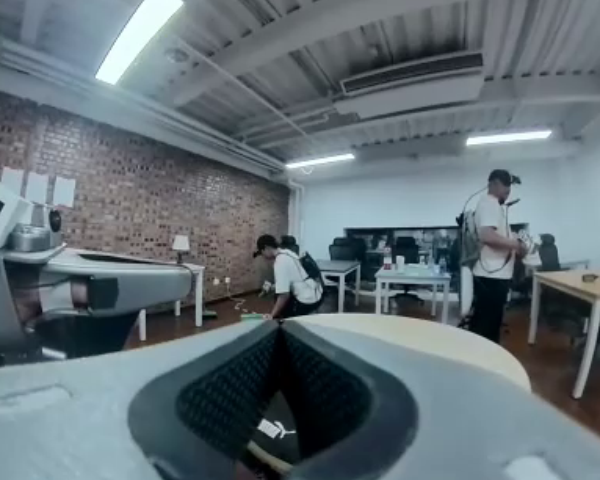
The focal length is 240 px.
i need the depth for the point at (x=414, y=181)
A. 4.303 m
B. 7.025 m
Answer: A.
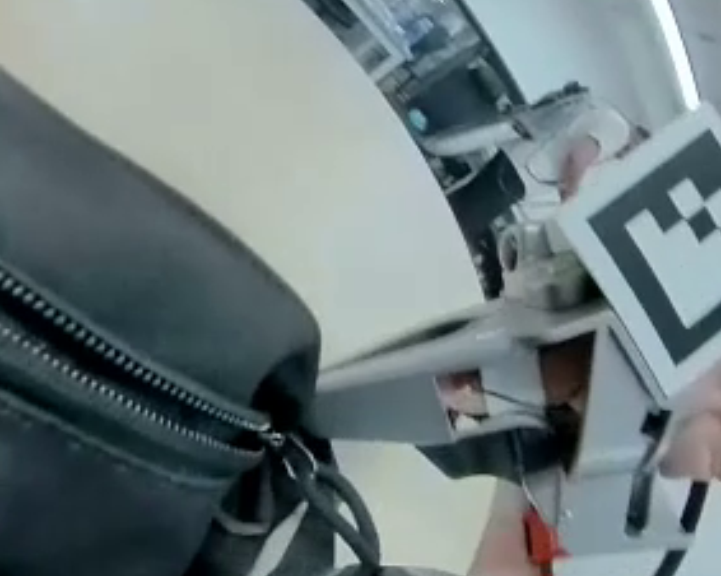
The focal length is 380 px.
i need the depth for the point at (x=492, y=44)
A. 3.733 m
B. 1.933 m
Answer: A.
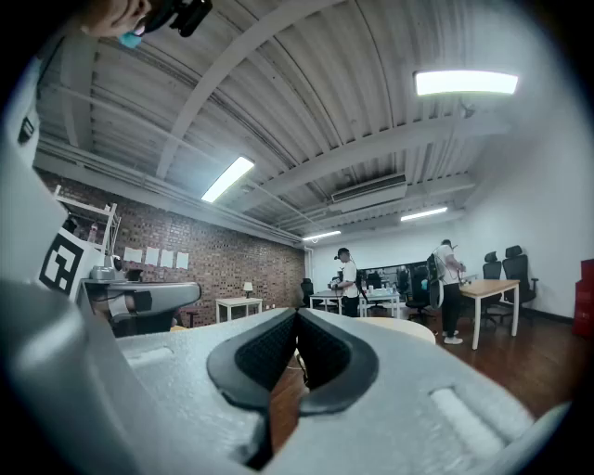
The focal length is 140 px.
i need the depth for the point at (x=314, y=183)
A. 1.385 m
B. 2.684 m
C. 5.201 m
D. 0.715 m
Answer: B.
